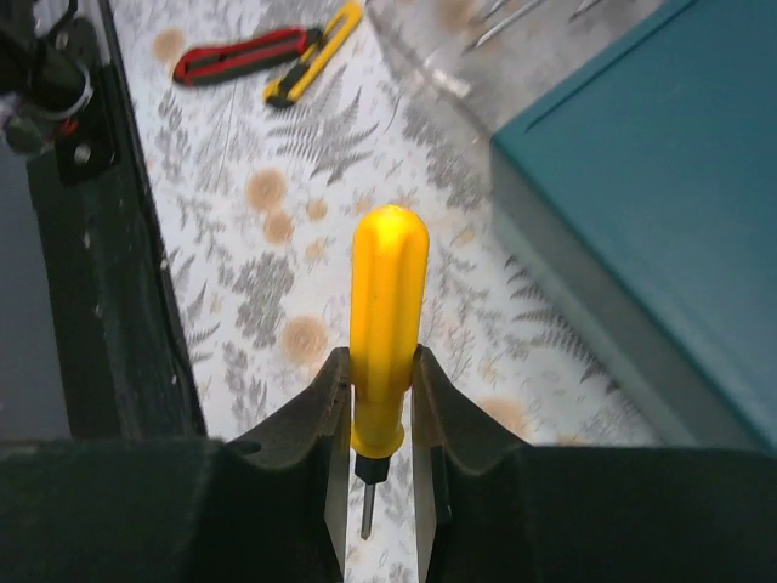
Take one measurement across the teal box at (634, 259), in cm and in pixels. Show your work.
Actual span ≈ 22.2 cm
Opposite edges: (634, 29), (634, 398)
Span in the image = 398 − 29 = 369 px
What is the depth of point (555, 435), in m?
0.351
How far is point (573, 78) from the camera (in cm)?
22.9
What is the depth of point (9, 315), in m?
0.486
